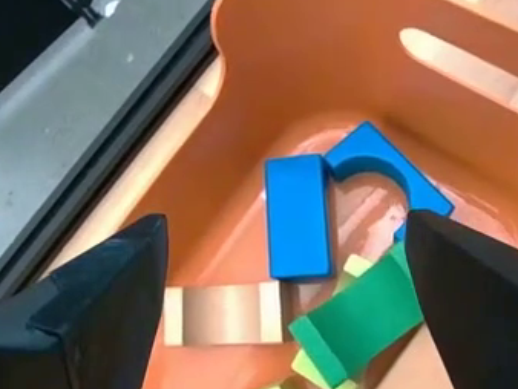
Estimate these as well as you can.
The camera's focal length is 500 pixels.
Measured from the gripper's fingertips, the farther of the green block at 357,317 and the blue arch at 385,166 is the blue arch.
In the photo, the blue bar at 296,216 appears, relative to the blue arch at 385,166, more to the left.
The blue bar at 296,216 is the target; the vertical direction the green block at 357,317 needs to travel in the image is up.
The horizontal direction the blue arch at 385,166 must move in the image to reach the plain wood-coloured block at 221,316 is left.
